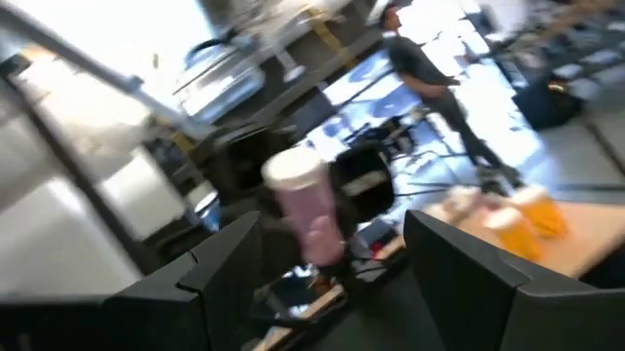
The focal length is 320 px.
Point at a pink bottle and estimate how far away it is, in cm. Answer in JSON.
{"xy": [296, 175], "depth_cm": 14.2}
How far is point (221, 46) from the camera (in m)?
3.668
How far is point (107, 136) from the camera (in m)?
3.016
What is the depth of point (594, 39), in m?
2.769
